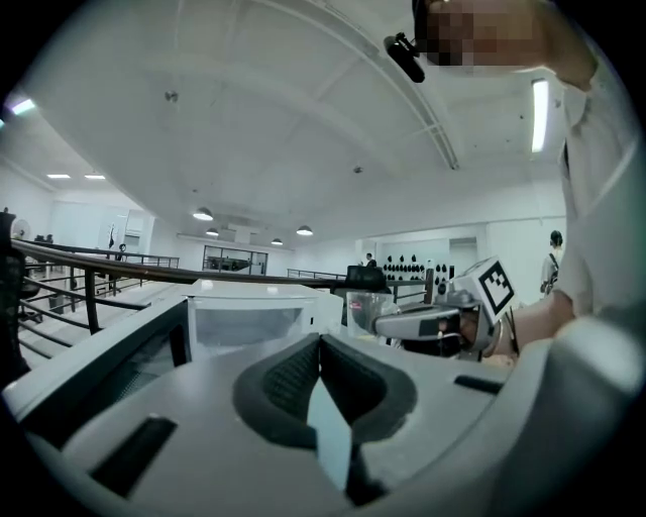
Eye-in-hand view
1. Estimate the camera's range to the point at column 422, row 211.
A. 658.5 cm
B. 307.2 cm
B
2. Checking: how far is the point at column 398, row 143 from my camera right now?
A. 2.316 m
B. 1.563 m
A
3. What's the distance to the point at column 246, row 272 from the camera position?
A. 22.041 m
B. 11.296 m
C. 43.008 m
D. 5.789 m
D
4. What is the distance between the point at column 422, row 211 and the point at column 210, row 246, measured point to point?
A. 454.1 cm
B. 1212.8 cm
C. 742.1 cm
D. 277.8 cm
C
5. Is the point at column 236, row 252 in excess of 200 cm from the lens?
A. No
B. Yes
B
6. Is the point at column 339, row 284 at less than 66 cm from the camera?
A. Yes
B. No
B
